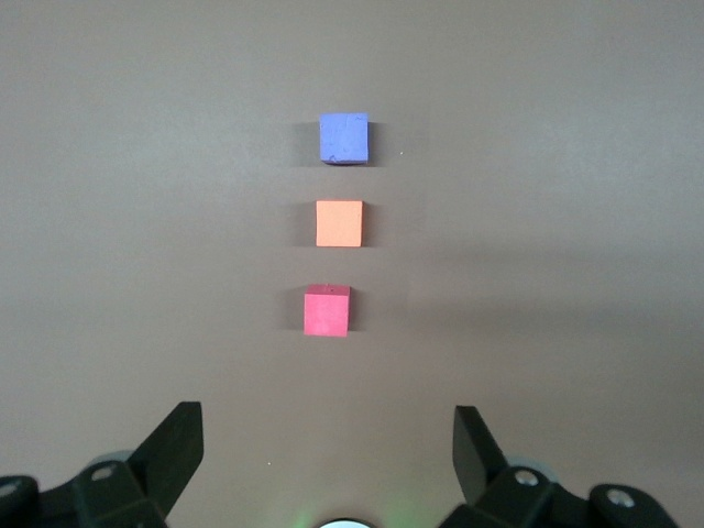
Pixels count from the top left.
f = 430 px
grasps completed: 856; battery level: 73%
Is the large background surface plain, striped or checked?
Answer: Plain
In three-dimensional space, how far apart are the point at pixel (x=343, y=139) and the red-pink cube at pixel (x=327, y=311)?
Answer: 23.2 cm
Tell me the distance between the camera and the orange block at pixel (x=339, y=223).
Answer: 56.6 cm
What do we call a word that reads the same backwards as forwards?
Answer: A word that reads the same in both directions is called a palindrome.
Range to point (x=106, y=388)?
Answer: 68.0 cm
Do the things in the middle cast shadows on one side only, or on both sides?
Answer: They cast soft shadows on both their left and right sides.
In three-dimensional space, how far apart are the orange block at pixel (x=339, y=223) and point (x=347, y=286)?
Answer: 11.6 cm
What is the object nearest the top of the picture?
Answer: It is a blue cube.
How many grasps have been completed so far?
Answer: 856 grasps
